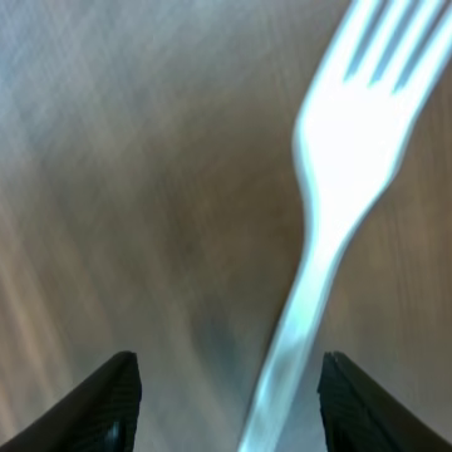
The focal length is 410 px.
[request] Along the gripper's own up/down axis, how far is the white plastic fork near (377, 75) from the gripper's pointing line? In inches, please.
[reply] up by 2.4
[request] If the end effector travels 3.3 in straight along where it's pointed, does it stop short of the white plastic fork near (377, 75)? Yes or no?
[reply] no
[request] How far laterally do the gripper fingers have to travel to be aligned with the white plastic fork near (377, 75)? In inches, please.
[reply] right by 1.4
